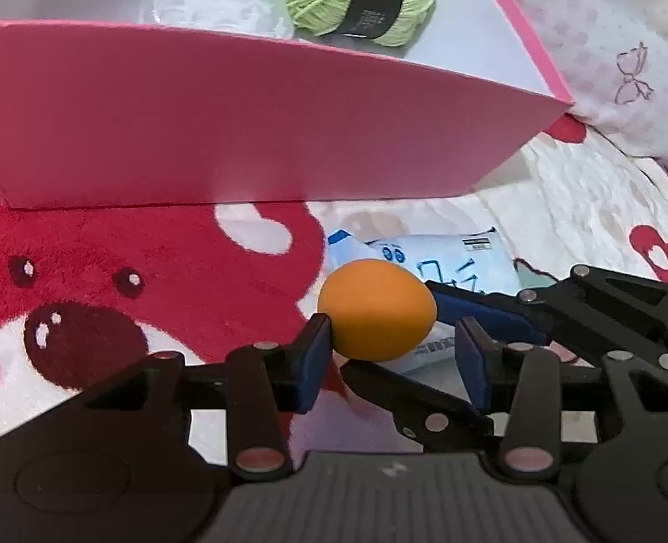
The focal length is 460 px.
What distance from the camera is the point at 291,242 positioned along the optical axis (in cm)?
23.5

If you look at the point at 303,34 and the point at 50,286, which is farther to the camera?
the point at 303,34

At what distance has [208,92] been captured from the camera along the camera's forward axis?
144mm

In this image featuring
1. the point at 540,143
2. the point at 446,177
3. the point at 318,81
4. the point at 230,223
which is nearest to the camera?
the point at 318,81

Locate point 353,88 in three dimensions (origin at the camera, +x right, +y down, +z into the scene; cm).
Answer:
(0.6, -6.9, 16.3)

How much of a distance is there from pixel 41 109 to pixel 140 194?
7.3 cm

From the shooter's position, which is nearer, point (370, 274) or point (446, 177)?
point (370, 274)

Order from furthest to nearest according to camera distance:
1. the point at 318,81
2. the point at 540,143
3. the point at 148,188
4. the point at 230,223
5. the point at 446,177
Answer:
the point at 540,143 > the point at 446,177 > the point at 230,223 > the point at 148,188 > the point at 318,81

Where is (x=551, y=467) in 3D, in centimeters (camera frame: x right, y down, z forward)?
(3.4, 3.3, 6.3)

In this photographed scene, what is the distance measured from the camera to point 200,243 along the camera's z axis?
21.1 cm

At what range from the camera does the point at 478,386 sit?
0.114 meters

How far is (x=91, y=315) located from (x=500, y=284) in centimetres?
22.6

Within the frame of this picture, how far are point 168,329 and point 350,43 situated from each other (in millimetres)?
246

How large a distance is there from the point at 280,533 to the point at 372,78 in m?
0.150

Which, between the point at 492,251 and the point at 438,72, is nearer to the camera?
the point at 438,72

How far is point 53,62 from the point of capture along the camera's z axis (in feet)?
0.348

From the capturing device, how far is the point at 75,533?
52 mm

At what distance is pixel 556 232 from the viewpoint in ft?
1.121

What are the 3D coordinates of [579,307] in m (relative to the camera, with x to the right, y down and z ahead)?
(0.104, 0.018, 0.175)

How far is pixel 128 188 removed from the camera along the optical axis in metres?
0.185

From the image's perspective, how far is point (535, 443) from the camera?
0.069 meters

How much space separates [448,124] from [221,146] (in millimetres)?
108

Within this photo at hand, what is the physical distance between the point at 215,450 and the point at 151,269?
83mm
